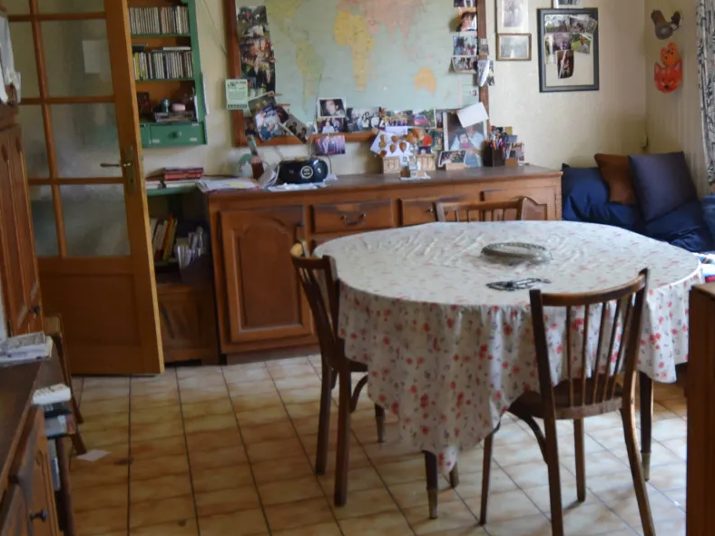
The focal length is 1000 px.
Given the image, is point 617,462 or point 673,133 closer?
point 617,462

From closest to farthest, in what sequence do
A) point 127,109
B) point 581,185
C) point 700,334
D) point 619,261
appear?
point 700,334 → point 619,261 → point 127,109 → point 581,185

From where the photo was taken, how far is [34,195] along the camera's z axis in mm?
4573

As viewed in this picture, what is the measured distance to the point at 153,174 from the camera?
505 cm

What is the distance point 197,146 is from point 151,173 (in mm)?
257

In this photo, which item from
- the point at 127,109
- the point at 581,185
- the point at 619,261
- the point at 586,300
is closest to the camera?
the point at 586,300

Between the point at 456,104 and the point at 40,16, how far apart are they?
6.67 feet

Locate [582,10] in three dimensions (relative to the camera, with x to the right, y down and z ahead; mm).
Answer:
(1251, -1434, 5411)

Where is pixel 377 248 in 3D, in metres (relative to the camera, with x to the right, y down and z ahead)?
(0.08, -0.07, 3.57)

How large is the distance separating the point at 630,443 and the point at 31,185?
2911mm

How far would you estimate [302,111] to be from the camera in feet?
17.0

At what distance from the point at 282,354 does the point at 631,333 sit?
8.20ft

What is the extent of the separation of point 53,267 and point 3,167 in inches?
48.7

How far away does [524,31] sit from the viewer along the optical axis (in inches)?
211

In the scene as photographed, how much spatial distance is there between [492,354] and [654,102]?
3.30 m

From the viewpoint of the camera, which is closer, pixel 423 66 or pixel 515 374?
pixel 515 374

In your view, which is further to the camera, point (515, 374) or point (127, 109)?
point (127, 109)

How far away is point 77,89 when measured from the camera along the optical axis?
187 inches

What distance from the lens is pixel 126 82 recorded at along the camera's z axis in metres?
4.37

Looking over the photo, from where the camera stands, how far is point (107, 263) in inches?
179

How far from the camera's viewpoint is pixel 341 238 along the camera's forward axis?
3.90 metres

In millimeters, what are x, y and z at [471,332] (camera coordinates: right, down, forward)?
(319, 177, 2730)

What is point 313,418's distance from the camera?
13.2 feet
